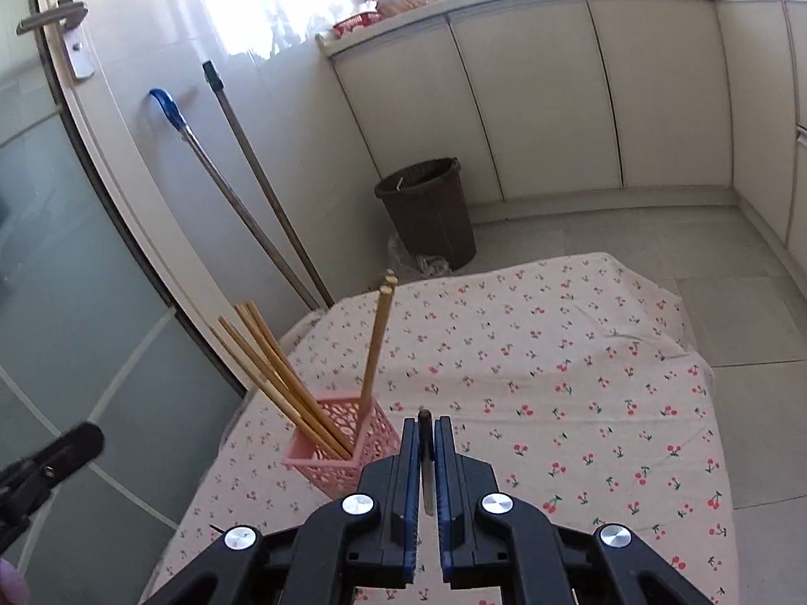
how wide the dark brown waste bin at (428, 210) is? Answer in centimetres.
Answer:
21.9 centimetres
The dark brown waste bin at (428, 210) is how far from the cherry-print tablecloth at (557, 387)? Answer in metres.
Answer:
0.733 metres
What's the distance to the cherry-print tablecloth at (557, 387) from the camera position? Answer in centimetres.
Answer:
37.7 centimetres
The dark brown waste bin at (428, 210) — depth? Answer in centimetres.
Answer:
97.9 centimetres
